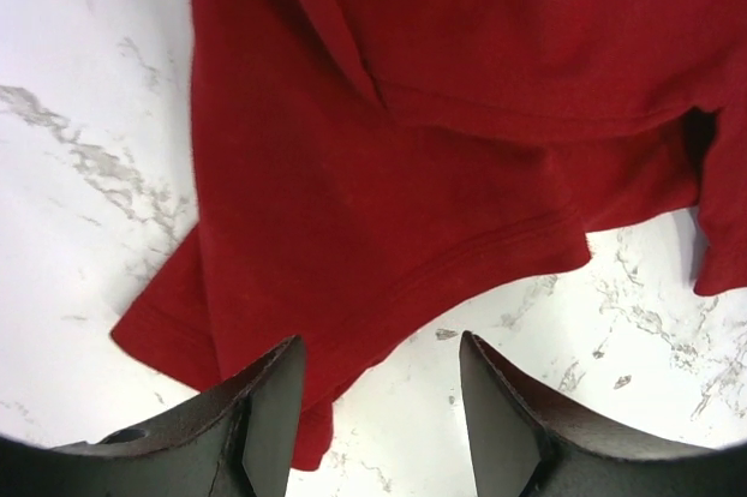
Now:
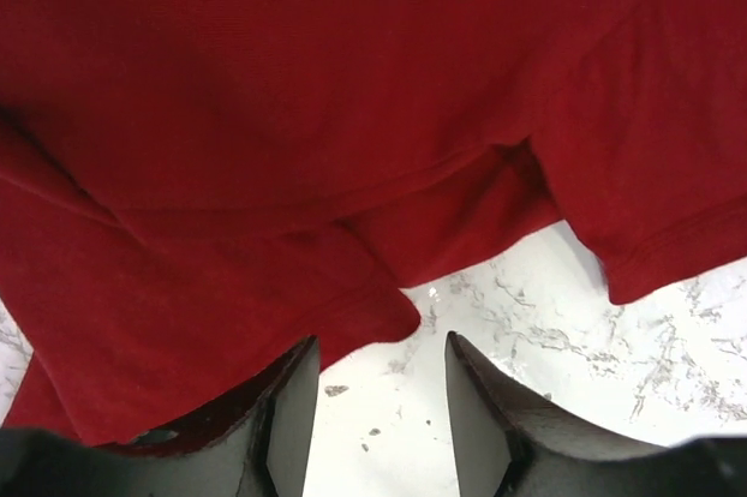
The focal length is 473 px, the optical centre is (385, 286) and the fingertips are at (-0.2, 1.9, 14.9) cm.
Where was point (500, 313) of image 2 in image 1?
[611, 287]
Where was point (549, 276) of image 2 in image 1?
[663, 259]
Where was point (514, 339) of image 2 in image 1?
[616, 314]
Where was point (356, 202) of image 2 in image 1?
[575, 129]
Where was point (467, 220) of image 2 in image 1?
[631, 181]
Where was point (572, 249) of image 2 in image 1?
[689, 236]
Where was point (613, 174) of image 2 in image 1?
out of view
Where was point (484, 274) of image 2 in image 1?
[609, 245]
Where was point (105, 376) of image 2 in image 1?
[265, 265]
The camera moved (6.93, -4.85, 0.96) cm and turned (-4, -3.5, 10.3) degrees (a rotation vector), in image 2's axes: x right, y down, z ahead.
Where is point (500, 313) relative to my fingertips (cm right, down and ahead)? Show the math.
In image 1: (611, 287)
Lens distortion: small
Corrected for the turn = (611, 287) rotated by (4, 3.5, -10.3) degrees = (642, 209)
Parallax in x = 642 - 500 = 142 px
Pixels from centre = 642 - 385 = 257 px
Depth = (focal length * move right - pixels from centre * move ahead) / parallax = (473 * 6.93 - 257 * 0.96) / 142 = (3277.89 - 246.72) / 142 = 3031.17 / 142 = 21.3 cm
Right of the camera = (x - centre x) * depth / focal length = (500 - 385) * 21.3 / 473 = 5.2 cm
Down from the camera = (y - centre y) * depth / focal length = (313 - 286) * 21.3 / 473 = 1.2 cm
Offset = (right, down, depth) - fingertips = (5.2, 1.2, 21.3) - (-0.2, 1.9, 14.9) = (5.4, -0.7, 6.4) cm
Would the fingertips close on that exact spot? no
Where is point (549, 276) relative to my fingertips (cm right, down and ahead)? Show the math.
In image 1: (663, 259)
Lens distortion: small
Corrected for the turn = (663, 259) rotated by (4, 3.5, -10.3) degrees = (693, 170)
Parallax in x = 693 - 549 = 144 px
Pixels from centre = 693 - 385 = 308 px
Depth = (focal length * move right - pixels from centre * move ahead) / parallax = (473 * 6.93 - 308 * 0.96) / 144 = (3277.89 - 295.68) / 144 = 2982.21 / 144 = 20.7 cm
Right of the camera = (x - centre x) * depth / focal length = (549 - 385) * 20.7 / 473 = 7.2 cm
Down from the camera = (y - centre y) * depth / focal length = (276 - 286) * 20.7 / 473 = -0.4 cm
Offset = (right, down, depth) - fingertips = (7.2, -0.4, 20.7) - (-0.2, 1.9, 14.9) = (7.4, -2.3, 5.8) cm
Would the fingertips close on that exact spot? no
